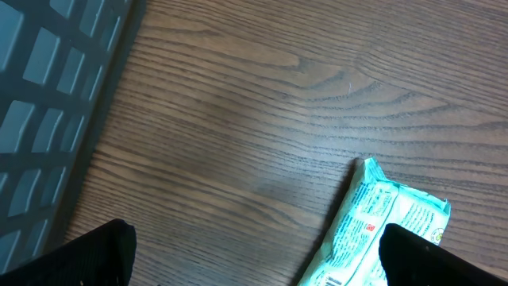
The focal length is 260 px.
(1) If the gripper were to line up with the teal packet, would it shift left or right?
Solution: Right.
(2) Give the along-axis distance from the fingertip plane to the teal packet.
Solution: 7.6 cm.
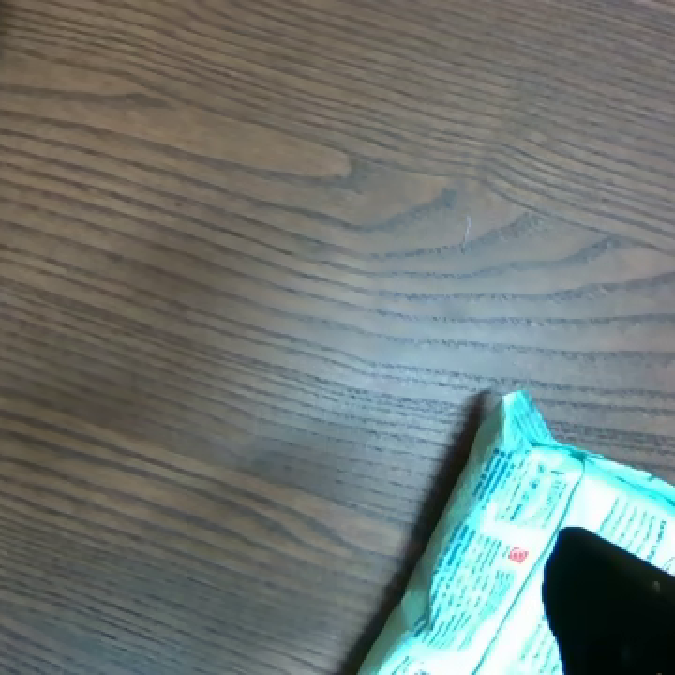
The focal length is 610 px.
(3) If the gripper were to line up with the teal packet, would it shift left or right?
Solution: Right.
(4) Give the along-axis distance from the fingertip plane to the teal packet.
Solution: 7.6 cm.
